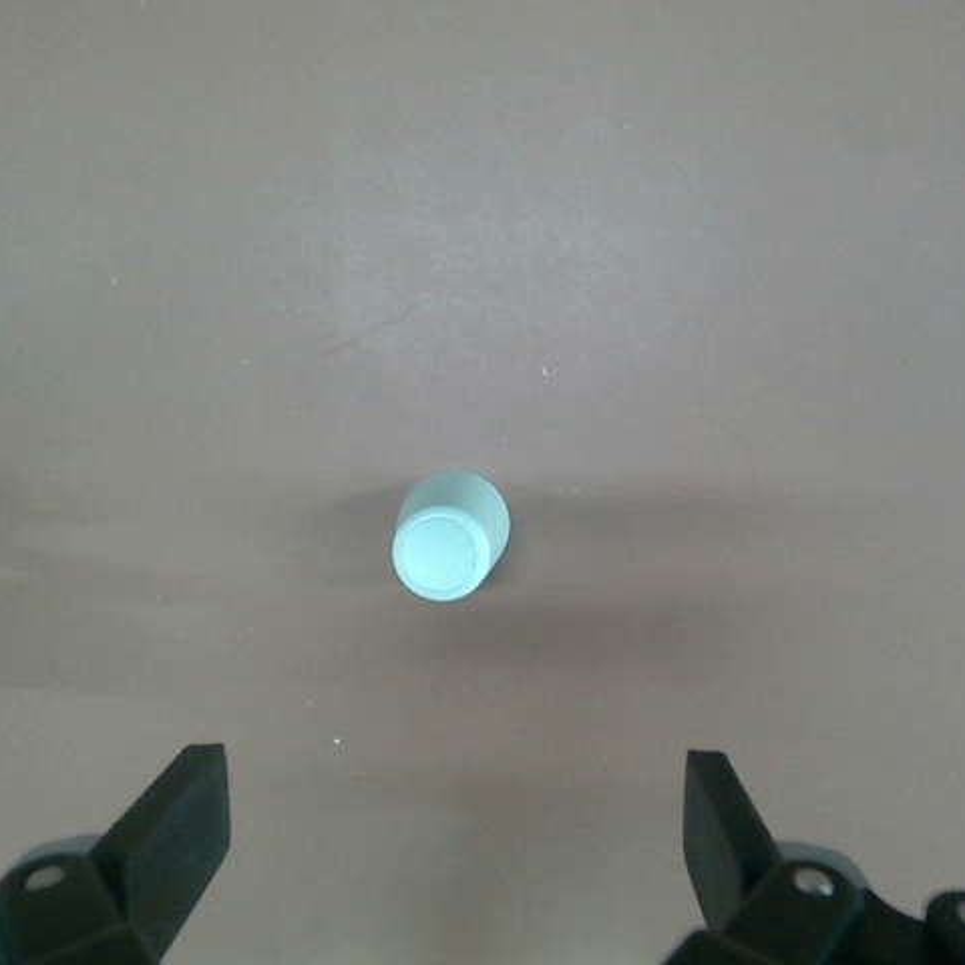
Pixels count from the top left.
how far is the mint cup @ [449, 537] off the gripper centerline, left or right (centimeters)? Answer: 2.4 cm left
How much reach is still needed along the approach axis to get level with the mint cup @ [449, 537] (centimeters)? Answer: 28.3 cm
